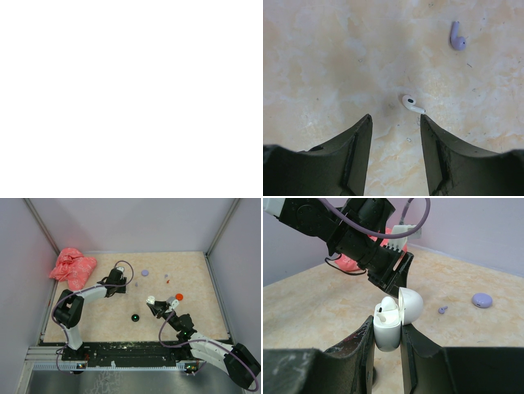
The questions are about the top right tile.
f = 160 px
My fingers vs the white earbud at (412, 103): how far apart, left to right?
0.7 inches right, roughly.
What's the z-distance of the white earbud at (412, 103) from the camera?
That's 7.4 inches.
